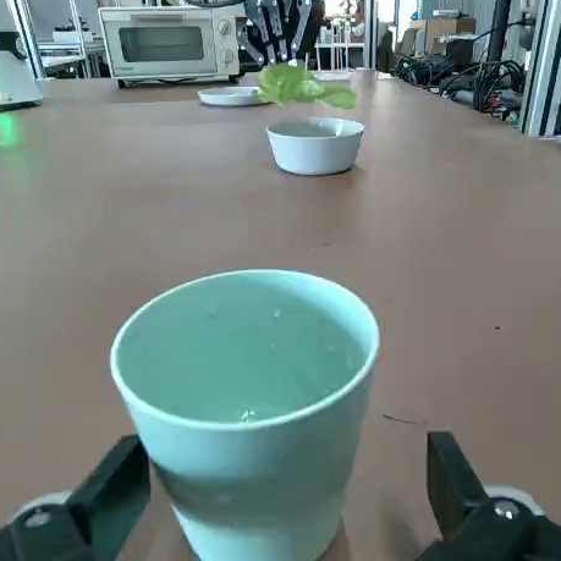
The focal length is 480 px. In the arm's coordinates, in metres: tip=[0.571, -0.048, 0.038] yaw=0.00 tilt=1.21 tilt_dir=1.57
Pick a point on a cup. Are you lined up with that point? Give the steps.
Cup: at (241, 368)
Where the gripper would land if it went straight down: (296, 518)
Error right in the picture: about -0.020 m
Error up in the picture: about 0.026 m
Picture right, in the arm's axes = (cos(yaw), sin(yaw)) = (cos(0.00), sin(0.00)) = (1.000, 0.000)
Picture up, in the arm's axes = (-sin(yaw), cos(yaw)) = (0.000, 1.000)
Move = error right * picture right + error up * picture up = -0.020 * (1.000, 0.000) + 0.026 * (0.000, 1.000) = (-0.020, 0.026) m
Goal = tip + move = (0.571, -0.048) + (-0.020, 0.026) = (0.551, -0.022) m
Distance to move = sqrt((-0.020)^2 + 0.026^2) = 0.033 m
Lined up (within 0.02 m)? 0.033 >= 0.02, so no
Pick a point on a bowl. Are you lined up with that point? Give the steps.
Bowl: at (312, 146)
Where the gripper would land if it went straight down: (296, 518)
Error right in the picture: about 0.003 m
Error up in the picture: about 0.420 m
Picture right, in the arm's axes = (cos(yaw), sin(yaw)) = (cos(0.00), sin(0.00)) = (1.000, 0.000)
Picture up, in the arm's axes = (-sin(yaw), cos(yaw)) = (0.000, 1.000)
Move = error right * picture right + error up * picture up = 0.003 * (1.000, 0.000) + 0.420 * (0.000, 1.000) = (0.003, 0.420) m
Goal = tip + move = (0.571, -0.048) + (0.003, 0.420) = (0.574, 0.372) m
Distance to move = sqrt(0.003^2 + 0.420^2) = 0.420 m
Lined up (within 0.02 m)? 0.420 >= 0.02, so no
